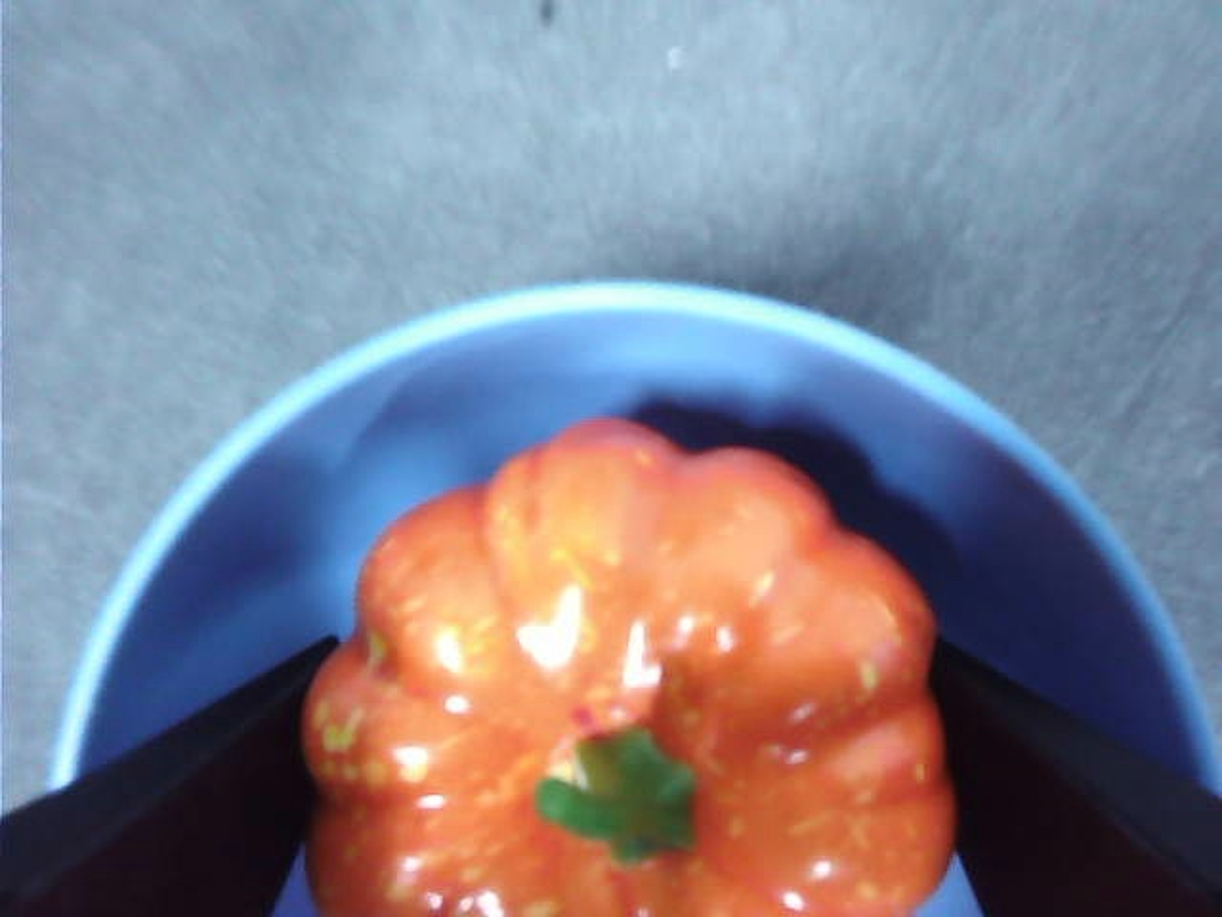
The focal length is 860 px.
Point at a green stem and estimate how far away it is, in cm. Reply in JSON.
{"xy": [621, 791], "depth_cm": 8.8}
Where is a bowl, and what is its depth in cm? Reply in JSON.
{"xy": [230, 556], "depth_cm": 11.4}
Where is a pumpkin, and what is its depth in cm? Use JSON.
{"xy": [629, 669], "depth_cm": 9.1}
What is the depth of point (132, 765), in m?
0.086
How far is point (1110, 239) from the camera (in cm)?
15.3
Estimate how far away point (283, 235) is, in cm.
16.4
